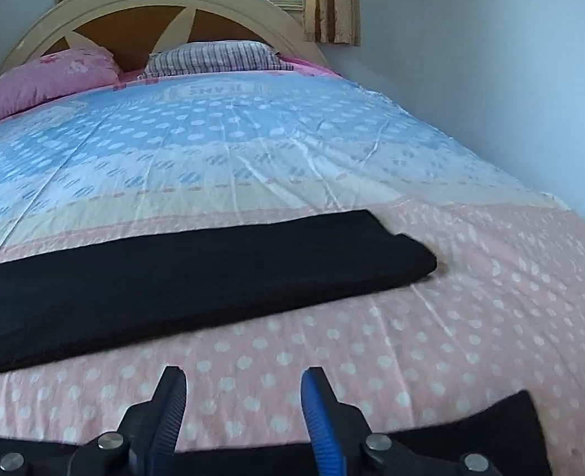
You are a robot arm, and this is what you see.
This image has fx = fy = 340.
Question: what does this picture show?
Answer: a gripper's view of a bed with a spotted blue and pink cover and some black cloth laid out on it.

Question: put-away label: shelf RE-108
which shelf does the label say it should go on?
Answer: RE-108

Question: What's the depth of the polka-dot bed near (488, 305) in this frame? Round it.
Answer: ~25 centimeters

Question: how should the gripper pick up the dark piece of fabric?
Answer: pinch an edge and lift gently

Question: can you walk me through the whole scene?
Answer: a bed with a spotted cover that fades from blue to pale pink fills most of the view, with pillows and a curved headboard at the far end. a strip of black fabric lies across the middle and more black fabric sits near the front. two dark gripper fingers poke up from the bottom, and there's a plain pale wall on the right.

